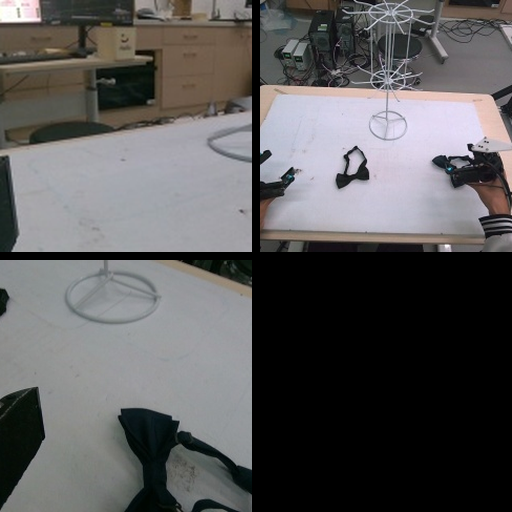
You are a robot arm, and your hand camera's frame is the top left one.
Input: I'd like the distance from the camera to pixel <202, 77>. (in meters)
Output: 3.19
Input: Depth estimate for pixel <73, 106>, please. (in meters)
Output: 2.14
Input: Give an estimate of the distance between pixel <83, 166> and pixel <181, 197>. (in meters)
Output: 0.12
Input: Taking depth into account, what's the distance between pixel <129, 109> and pixel <231, 77> (meters)?
Output: 1.08
Input: Is the camera closer to pixel <83, 166> than to pixel <181, 197>? Answer yes or no.
Output: No.
Input: Estimate, in the real 3D scene, the distance from pixel <73, 106> to pixel <202, 77>. (in meters)
Output: 1.49
Input: What is the distance between the camera and pixel <129, 109> (meters)?
Output: 3.00
